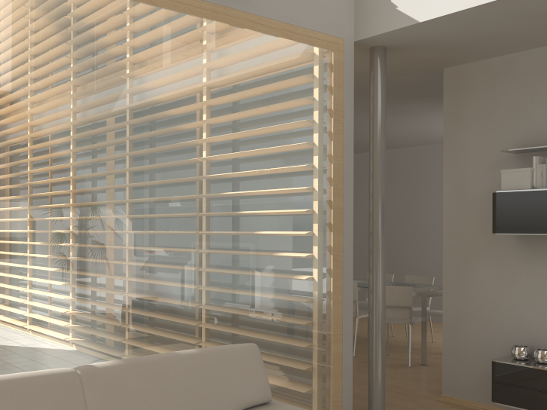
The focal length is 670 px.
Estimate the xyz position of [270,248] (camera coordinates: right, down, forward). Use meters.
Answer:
(-0.02, 0.27, 4.19)

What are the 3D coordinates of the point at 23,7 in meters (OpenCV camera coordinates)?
(-1.19, -0.94, 3.28)

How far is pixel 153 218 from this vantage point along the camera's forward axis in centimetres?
368

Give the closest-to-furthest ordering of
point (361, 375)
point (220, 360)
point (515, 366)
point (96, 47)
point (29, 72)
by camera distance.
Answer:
point (220, 360)
point (29, 72)
point (96, 47)
point (515, 366)
point (361, 375)

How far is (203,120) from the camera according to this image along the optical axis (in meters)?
3.91

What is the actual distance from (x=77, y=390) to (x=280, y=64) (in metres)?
2.51

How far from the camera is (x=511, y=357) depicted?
473 centimetres

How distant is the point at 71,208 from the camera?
3.39 m

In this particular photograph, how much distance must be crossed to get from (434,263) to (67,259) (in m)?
7.58

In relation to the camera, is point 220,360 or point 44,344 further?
point 44,344

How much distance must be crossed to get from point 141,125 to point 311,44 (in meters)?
1.41

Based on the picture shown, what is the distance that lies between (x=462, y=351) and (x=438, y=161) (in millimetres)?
5295

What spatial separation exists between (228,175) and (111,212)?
0.78 metres

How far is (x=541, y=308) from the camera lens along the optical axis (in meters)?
4.71

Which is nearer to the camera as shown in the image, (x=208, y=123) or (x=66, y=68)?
(x=66, y=68)

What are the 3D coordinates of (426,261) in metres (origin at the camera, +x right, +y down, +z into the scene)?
(2.35, 0.87, 10.20)

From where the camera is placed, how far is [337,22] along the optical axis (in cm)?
462

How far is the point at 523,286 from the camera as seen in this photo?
4820 mm

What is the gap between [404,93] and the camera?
21.1 feet

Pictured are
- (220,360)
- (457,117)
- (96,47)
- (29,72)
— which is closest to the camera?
(220,360)

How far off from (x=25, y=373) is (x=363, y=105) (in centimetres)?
526

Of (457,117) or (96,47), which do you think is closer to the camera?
(96,47)

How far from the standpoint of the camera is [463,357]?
5196 millimetres
